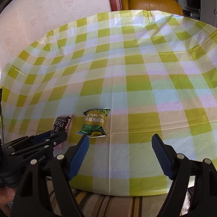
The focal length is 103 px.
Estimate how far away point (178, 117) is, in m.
0.170
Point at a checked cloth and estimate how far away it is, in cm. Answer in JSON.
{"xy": [146, 83], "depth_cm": 22.7}
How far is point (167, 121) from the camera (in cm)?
16.8
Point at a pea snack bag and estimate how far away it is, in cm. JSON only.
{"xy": [95, 123], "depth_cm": 16.6}
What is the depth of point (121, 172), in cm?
13.3
